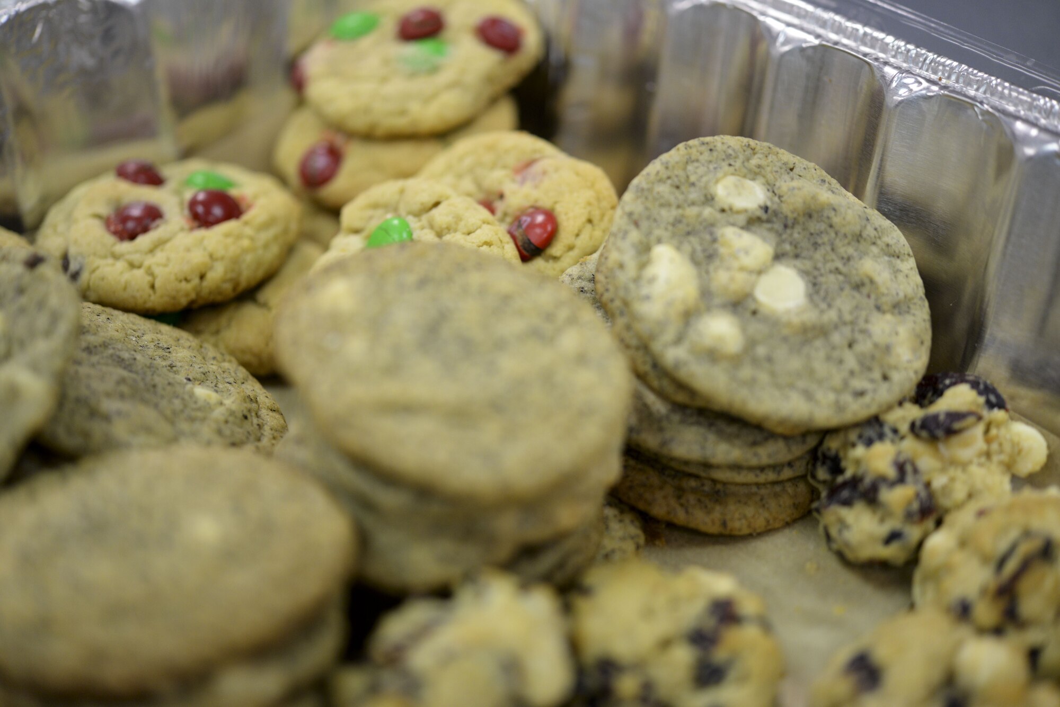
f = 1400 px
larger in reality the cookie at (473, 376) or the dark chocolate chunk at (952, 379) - the cookie
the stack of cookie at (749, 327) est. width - 3.1 inches
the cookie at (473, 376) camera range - 10.1 inches
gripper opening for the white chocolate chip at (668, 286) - 0.5 inches
